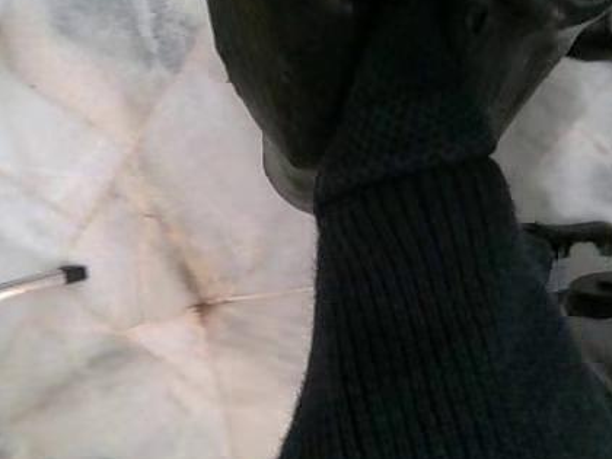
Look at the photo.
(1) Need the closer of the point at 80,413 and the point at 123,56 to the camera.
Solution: the point at 123,56
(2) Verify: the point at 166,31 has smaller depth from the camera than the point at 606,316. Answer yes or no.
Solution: no
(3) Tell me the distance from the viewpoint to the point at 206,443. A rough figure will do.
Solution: 0.93 m
